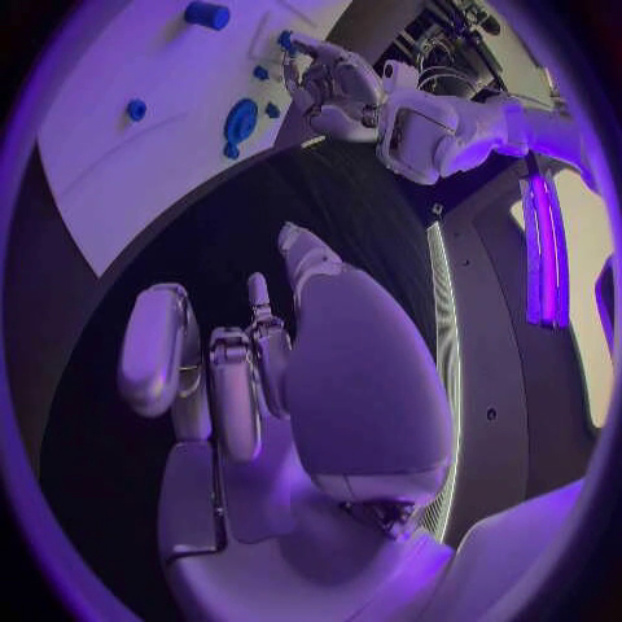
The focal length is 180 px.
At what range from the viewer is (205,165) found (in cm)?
20.4

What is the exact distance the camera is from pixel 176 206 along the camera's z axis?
208 millimetres

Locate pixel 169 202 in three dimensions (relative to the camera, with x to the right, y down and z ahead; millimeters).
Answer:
(-192, -123, 186)

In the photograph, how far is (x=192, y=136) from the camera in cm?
14.4

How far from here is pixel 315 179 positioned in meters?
1.024

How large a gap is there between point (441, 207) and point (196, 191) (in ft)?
10.232

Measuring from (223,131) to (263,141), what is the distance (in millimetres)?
141

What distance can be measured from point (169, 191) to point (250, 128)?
0.140 metres

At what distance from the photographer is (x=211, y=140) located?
178 mm

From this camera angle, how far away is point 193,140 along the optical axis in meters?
0.151

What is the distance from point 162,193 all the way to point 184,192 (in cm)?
4.6

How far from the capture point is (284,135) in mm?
348

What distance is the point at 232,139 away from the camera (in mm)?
197

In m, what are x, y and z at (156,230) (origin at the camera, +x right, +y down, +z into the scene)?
(-0.221, -0.097, 0.195)

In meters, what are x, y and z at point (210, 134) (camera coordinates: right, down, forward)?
(-0.125, -0.188, 0.167)

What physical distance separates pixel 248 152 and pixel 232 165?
0.133ft

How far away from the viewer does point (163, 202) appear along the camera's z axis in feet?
0.575
